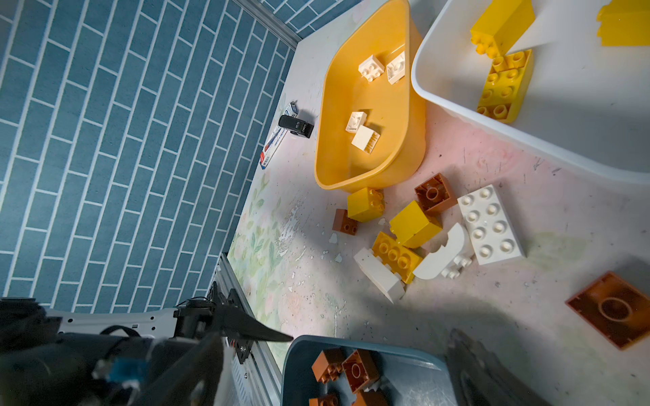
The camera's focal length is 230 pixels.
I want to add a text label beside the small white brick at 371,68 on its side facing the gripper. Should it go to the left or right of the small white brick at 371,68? Left.
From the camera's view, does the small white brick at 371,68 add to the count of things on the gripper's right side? Yes.
